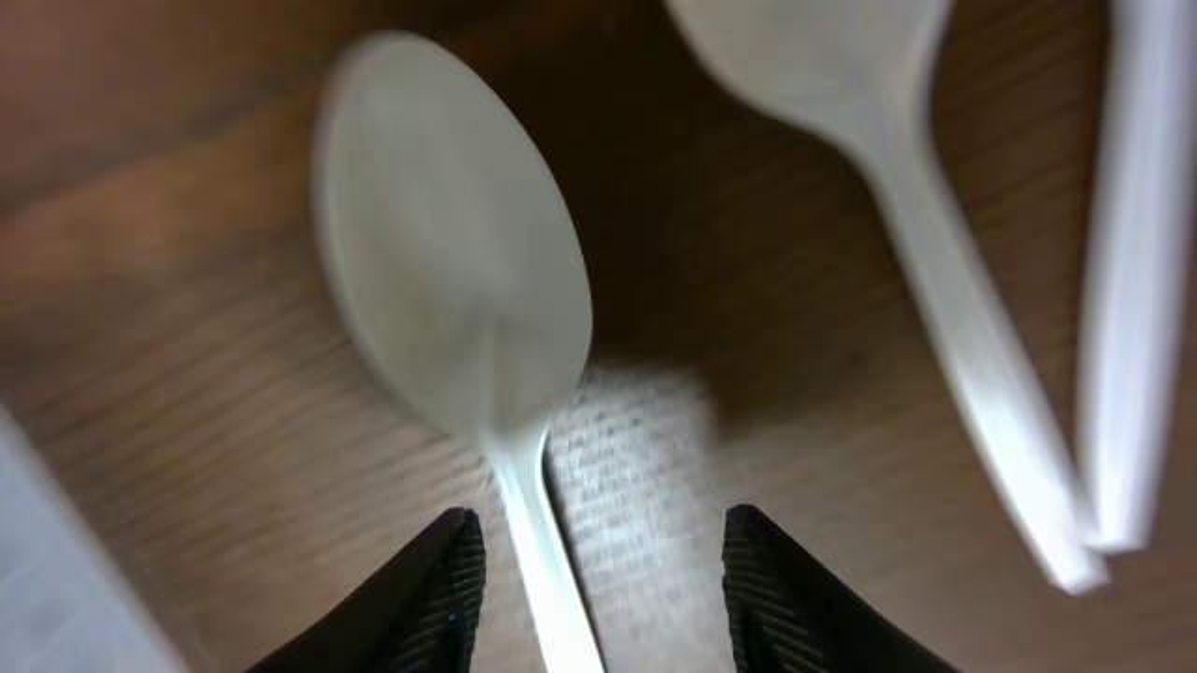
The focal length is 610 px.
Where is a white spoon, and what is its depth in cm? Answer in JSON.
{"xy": [451, 253], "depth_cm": 10.1}
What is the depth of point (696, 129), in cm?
9.5
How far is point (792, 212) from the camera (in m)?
0.099
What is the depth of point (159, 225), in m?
0.101
